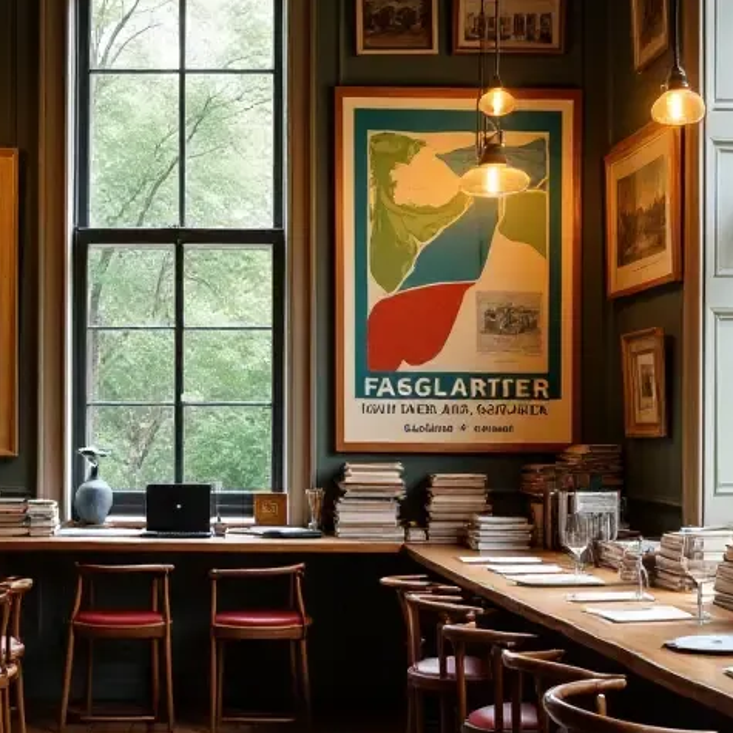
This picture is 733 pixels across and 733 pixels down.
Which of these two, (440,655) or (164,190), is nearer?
(440,655)

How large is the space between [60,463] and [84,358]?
2.02 ft

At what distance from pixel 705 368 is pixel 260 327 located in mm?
2603

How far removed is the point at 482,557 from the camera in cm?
629

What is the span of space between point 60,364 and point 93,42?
1.86 meters

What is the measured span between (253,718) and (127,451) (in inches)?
67.9

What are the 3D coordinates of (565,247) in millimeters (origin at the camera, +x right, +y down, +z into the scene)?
(1042, -625, 7417)

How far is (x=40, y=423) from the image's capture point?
23.3 ft

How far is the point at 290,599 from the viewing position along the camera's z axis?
7176mm

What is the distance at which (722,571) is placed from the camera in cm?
453

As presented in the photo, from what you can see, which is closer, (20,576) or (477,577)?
(477,577)

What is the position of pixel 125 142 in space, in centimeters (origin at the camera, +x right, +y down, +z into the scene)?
(-135, -125, 755)

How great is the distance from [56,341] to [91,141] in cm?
120

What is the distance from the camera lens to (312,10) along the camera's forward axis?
24.2 feet

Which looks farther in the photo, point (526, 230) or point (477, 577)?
point (526, 230)

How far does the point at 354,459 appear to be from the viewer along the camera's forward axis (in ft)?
24.0

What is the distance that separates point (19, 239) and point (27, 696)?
2457 mm

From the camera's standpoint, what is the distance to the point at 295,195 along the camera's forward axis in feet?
24.2

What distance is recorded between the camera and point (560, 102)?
7487mm

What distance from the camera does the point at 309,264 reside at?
24.1 feet

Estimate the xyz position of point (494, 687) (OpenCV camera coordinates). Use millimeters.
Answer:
(401, 1015, 4309)
